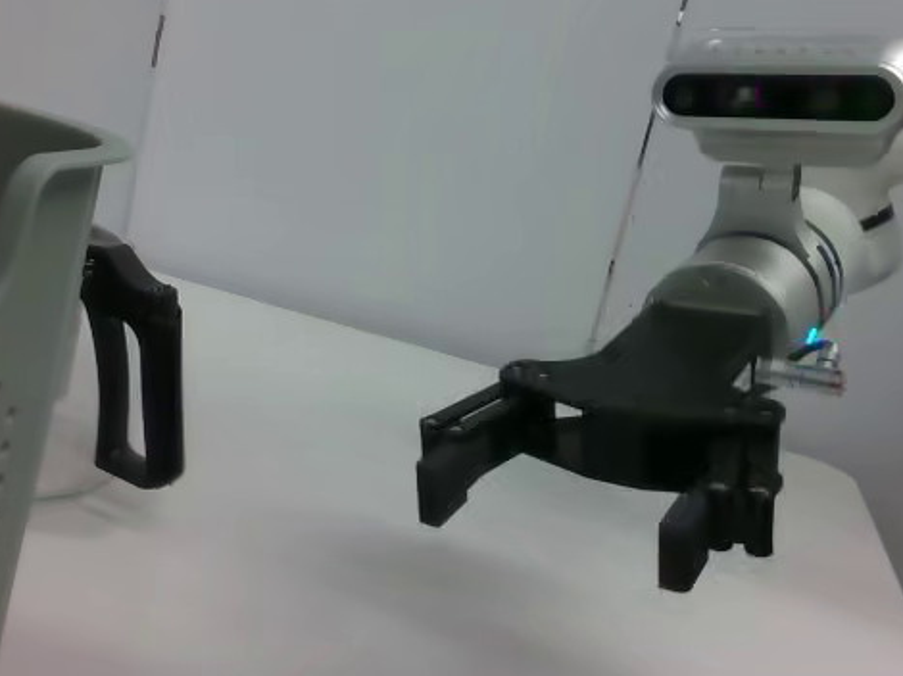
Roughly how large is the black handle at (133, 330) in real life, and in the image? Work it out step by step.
Physical size ≈ 11.0 cm
Opposite edges: (126, 244), (146, 489)
Size in the image = √((146 - 126)² + (489 - 244)²) = 246 px
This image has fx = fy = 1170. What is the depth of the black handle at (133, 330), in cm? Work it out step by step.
Distance from the camera = focal length · physical size / size in the image = 1170 · 11.0 / 246 = 52.3 cm
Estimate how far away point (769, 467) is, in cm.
40.6
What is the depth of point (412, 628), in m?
0.50
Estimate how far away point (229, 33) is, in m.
0.92
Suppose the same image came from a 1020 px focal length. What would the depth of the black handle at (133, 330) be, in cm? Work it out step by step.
Distance from the camera = focal length · physical size / size in the image = 1020 · 11.0 / 246 = 45.6 cm
